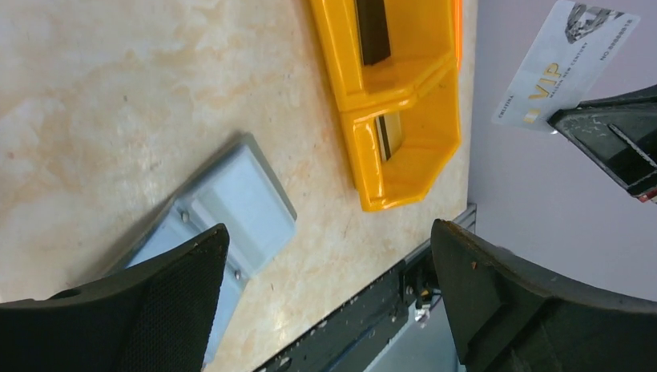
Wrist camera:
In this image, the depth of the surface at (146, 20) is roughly 21.3 cm.
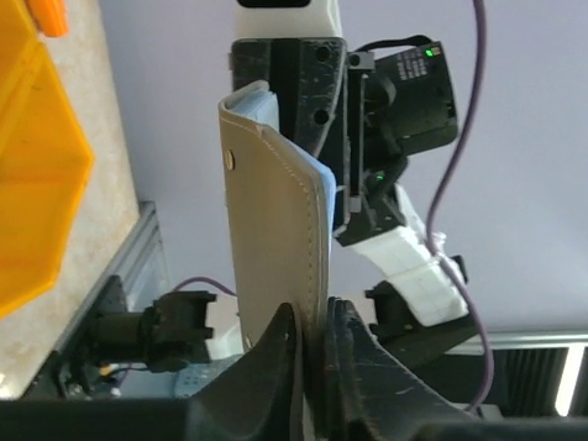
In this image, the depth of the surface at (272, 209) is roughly 14.6 cm.
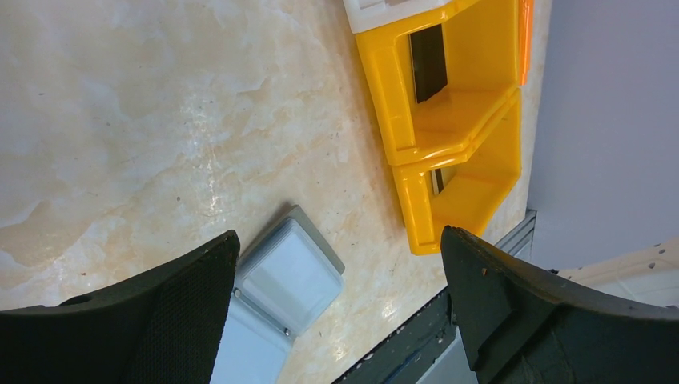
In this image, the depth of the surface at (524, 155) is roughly 69.5 cm.
